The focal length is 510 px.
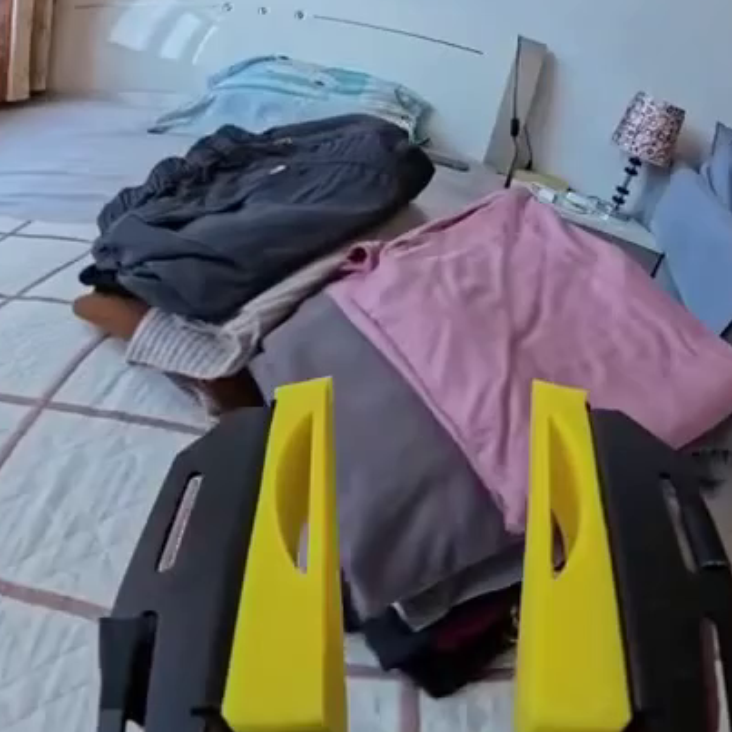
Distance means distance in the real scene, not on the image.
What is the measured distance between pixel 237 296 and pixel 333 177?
0.186 metres

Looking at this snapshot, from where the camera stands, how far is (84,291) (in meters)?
0.633

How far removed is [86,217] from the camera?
85.1cm

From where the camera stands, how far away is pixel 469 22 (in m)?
1.709

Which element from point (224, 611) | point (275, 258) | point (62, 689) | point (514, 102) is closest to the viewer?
point (224, 611)

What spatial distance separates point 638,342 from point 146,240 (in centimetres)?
41.3

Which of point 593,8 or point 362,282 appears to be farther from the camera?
point 593,8

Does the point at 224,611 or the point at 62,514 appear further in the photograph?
the point at 62,514

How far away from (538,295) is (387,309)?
0.328 ft

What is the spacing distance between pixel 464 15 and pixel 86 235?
1.636 meters

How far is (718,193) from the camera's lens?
5.511ft

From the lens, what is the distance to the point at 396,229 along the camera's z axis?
0.491 m

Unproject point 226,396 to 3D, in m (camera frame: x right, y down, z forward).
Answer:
(-0.127, 0.025, 0.459)

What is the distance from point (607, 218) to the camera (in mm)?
1824

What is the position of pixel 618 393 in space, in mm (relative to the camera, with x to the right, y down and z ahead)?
(143, 12, 268)

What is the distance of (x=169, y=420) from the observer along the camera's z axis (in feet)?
1.514

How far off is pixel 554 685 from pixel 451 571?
0.181 m

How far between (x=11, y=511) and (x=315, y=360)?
270 mm

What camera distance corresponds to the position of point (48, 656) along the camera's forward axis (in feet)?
0.850

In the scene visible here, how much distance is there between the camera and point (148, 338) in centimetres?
47.9

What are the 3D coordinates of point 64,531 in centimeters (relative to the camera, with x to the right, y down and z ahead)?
(-23.3, 11.4, 34.1)

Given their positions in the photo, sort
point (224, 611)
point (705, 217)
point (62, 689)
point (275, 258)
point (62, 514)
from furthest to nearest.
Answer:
point (705, 217) > point (275, 258) > point (62, 514) > point (62, 689) > point (224, 611)

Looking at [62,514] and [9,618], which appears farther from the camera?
[62,514]
